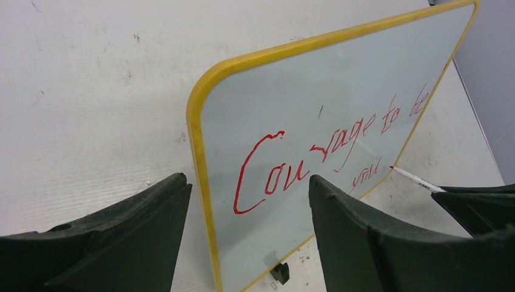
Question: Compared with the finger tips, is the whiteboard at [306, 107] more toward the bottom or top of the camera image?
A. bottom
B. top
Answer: B

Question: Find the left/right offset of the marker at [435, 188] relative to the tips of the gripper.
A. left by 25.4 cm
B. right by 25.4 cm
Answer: B

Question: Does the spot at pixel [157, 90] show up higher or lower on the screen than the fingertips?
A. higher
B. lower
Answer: A

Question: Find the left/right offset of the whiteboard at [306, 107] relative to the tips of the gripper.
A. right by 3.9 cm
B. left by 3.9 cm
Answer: A

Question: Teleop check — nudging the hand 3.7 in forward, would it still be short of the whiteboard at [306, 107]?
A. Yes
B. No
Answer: B

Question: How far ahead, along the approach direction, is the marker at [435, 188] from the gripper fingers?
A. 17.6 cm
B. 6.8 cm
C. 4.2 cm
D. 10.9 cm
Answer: D

